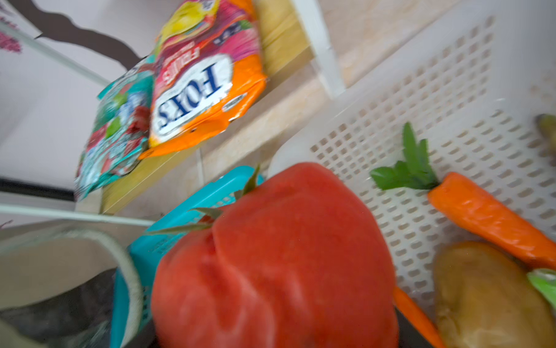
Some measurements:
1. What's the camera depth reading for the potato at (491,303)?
Around 13.8 centimetres
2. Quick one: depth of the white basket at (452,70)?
Around 16.7 centimetres
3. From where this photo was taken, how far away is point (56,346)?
Around 22.6 centimetres
